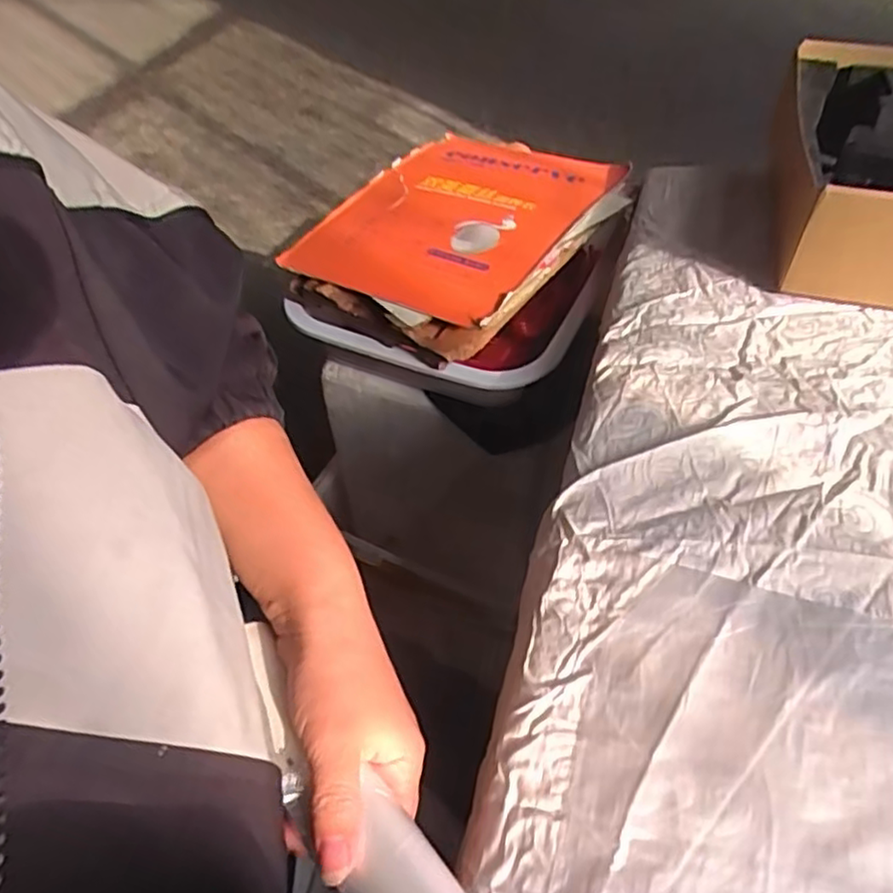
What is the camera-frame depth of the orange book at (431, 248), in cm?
68.6
